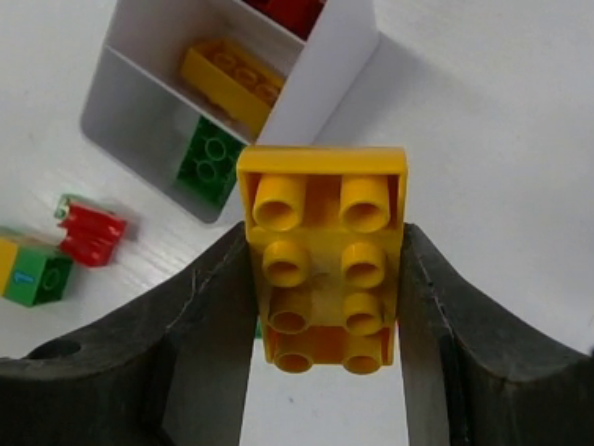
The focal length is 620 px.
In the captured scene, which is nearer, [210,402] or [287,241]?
[210,402]

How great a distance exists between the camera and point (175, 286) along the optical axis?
0.106 m

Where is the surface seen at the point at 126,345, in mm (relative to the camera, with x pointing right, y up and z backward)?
(-21, -15, -82)

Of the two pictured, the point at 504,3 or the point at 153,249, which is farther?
the point at 153,249

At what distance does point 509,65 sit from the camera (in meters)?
0.345

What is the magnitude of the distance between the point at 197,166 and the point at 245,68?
0.210ft

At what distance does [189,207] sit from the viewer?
326mm

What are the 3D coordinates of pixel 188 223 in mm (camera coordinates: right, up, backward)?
(-66, 1, -388)

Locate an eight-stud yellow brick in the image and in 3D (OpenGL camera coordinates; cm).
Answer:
(325, 204), at (0.6, 0.4, -12.5)

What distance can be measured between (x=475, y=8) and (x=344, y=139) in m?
0.110

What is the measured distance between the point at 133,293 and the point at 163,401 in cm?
33.2

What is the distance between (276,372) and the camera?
37.6 cm

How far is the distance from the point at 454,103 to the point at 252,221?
0.258m

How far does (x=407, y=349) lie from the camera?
0.115m

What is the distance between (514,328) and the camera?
0.277 ft

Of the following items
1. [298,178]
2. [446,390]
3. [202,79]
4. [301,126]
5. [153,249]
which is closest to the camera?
[446,390]

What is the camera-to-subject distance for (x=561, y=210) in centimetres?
33.9

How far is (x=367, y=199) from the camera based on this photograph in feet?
0.380
